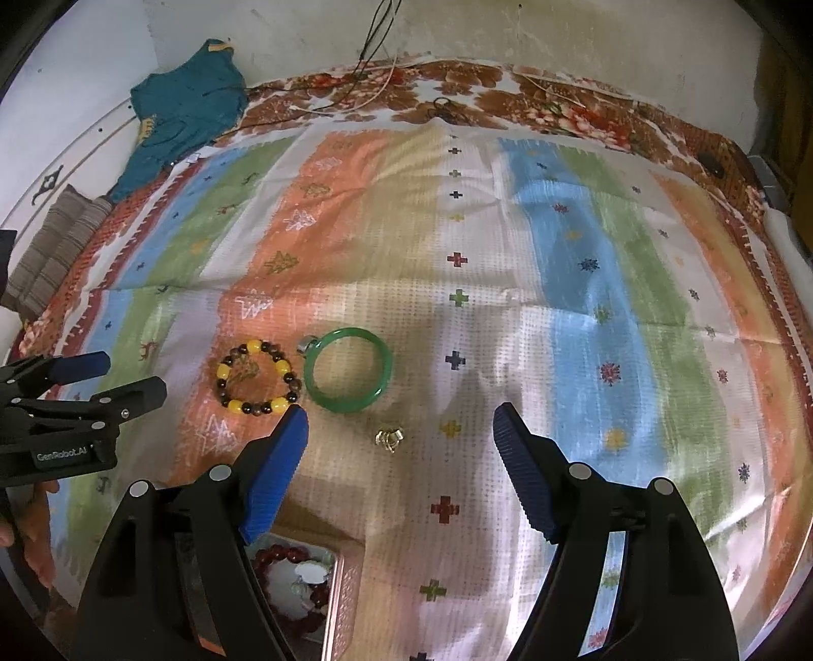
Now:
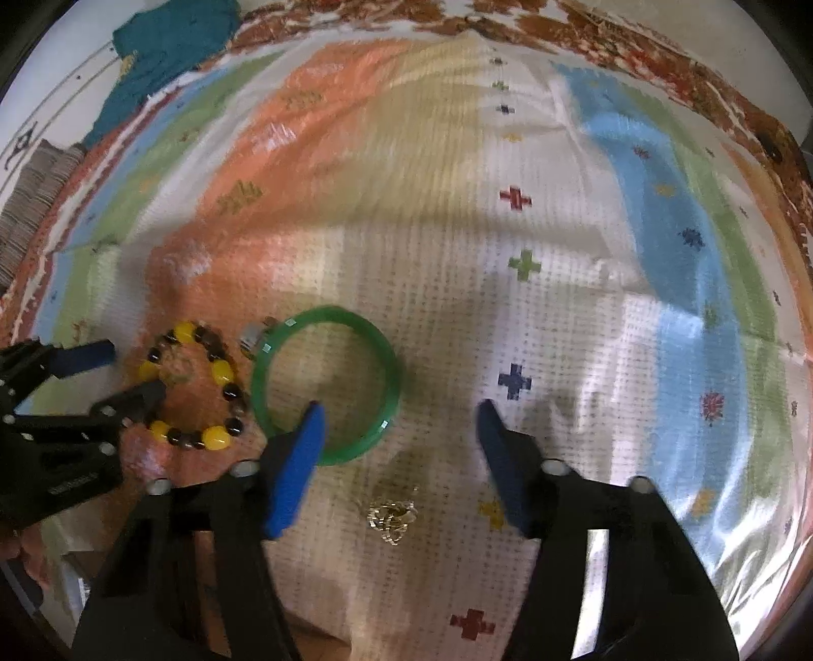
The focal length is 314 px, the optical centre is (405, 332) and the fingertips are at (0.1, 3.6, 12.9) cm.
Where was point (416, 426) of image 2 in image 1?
[401, 387]
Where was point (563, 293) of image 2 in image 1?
[483, 310]
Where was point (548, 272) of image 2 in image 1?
[473, 300]
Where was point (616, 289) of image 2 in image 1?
[516, 304]
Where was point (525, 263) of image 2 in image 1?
[458, 297]
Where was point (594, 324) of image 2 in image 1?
[502, 325]
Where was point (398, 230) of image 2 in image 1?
[387, 284]
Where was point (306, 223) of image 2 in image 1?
[333, 281]
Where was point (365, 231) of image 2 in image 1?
[368, 285]
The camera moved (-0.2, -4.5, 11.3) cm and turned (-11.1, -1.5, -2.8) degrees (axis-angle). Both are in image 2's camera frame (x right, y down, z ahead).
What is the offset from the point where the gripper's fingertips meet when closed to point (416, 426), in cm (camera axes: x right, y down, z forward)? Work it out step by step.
Match in image 1: (401, 387)
Lens distortion: small
Corrected for the turn = (401, 387) rotated by (11.1, 1.5, 2.8) degrees = (408, 326)
Disparity in y = 326 - 426 = -100 px
Pixels from centre = 326 - 332 = -6 px
Depth = (focal length * move down - pixels from centre * move ahead) / disparity = (314 * (-4.5) - (-6) * 11.3) / (-100) = (-1413 - (-67.8)) / (-100) = -1345.2 / (-100) = 13.5 cm
Right of the camera = (x - centre x) * depth / focal length = (416 - 405) * 13.5 / 314 = 0.5 cm
Down from the camera = (y - centre y) * depth / focal length = (426 - 332) * 13.5 / 314 = 4.0 cm
From the fingertips = (right, down, depth) - fingertips = (0.5, 4.0, 13.5) - (0.1, 3.6, 12.9) = (0.4, 0.4, 0.6) cm
Would closing now pinch that exact spot? yes
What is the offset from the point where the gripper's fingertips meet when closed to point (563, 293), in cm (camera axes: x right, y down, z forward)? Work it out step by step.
Match in image 1: (483, 310)
Lens distortion: too large to triangulate
Depth by eye: about 13.8 cm
Right of the camera: about 7.7 cm
Down from the camera: about -1.9 cm
From the fingertips = (right, down, depth) - fingertips = (7.7, -1.9, 13.8) - (0.1, 3.6, 12.9) = (7.6, -5.5, 0.9) cm
Would closing now pinch that exact spot? no
